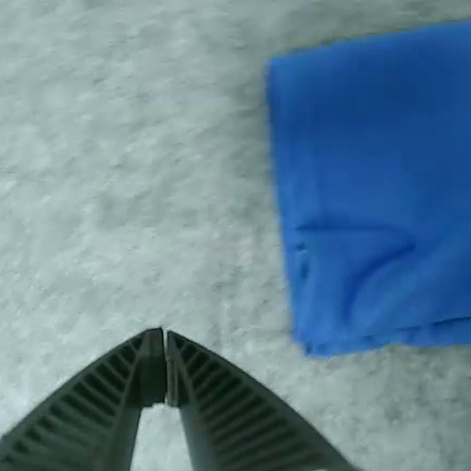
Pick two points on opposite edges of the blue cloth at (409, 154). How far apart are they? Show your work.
Physical span ≈ 14.4 cm
Edges: (401, 32), (422, 345)
Span in the image = √((422 − 401)² + (345 − 32)²) = 314 px
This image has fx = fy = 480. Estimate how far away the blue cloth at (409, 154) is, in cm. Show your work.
Depth = focal length × physical span / span in the image = 480 × 14.4 / 314 = 22.0 cm
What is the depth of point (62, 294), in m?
0.257
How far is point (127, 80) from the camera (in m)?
0.239
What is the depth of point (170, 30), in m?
0.233
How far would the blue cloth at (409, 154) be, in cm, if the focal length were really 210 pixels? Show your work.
Depth = focal length × physical span / span in the image = 210 × 14.4 / 314 = 9.6 cm
